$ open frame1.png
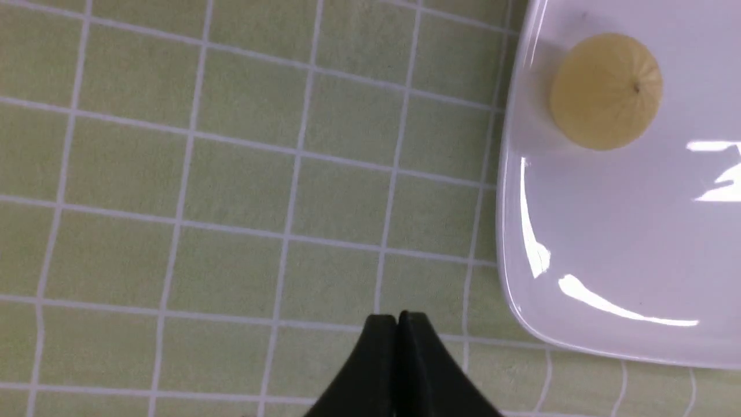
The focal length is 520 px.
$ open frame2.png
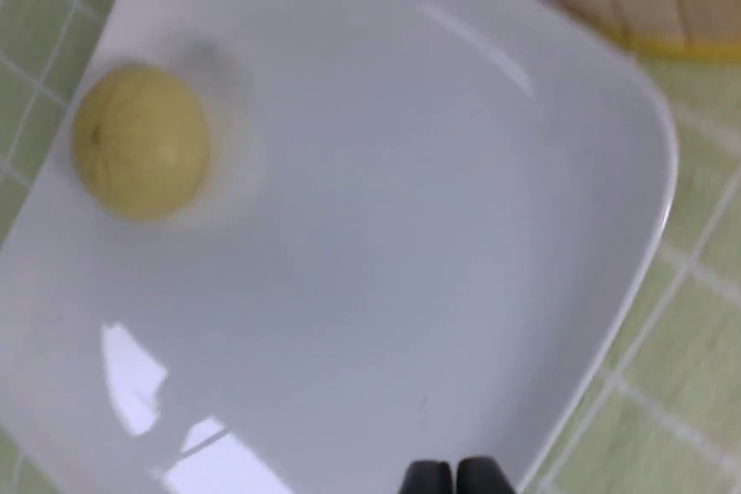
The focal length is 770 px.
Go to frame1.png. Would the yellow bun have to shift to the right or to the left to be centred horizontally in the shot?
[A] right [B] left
[B] left
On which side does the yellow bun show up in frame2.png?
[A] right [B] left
[B] left
